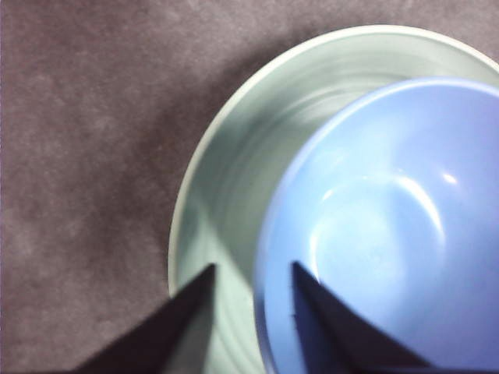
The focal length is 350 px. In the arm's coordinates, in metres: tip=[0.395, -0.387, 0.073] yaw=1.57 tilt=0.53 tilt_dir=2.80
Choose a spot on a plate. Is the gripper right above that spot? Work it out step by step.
Plate: pixel (227, 179)
Going straight down, the gripper lands at: (258, 272)
Offset right in the image ≈ -0.008 m
Offset up in the image ≈ 0.037 m
Image right, in the arm's axes = (cos(yaw), sin(yaw)) = (cos(1.57), sin(1.57)) = (0.001, 1.000)
Image up, in the arm's axes = (-sin(yaw), cos(yaw)) = (-1.000, 0.001)
Move = offset right × image right + offset up × image up = -0.008 × (0.001, 1.000) + 0.037 × (-1.000, 0.001) = (-0.037, -0.008) m
New position = tip + move = (0.395, -0.387) + (-0.037, -0.008) = (0.358, -0.395) m
Distance to move = √((-0.037)² + (-0.008)²) = 0.038 m
Lined up (within 0.02 m)? 0.038 ≥ 0.02, so no
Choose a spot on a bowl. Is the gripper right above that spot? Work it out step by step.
Bowl: pixel (390, 234)
Going straight down, the gripper lands at: (258, 272)
Offset right in the image ≈ 0.067 m
Offset up in the image ≈ 0.013 m
Image right, in the arm's axes = (cos(yaw), sin(yaw)) = (cos(1.57), sin(1.57)) = (0.001, 1.000)
Image up, in the arm's axes = (-sin(yaw), cos(yaw)) = (-1.000, 0.001)
Move = offset right × image right + offset up × image up = 0.067 × (0.001, 1.000) + 0.013 × (-1.000, 0.001) = (-0.013, 0.067) m
New position = tip + move = (0.395, -0.387) + (-0.013, 0.067) = (0.382, -0.320) m
Distance to move = √((-0.013)² + 0.067²) = 0.068 m
Lined up (within 0.02 m)? 0.068 ≥ 0.02, so no
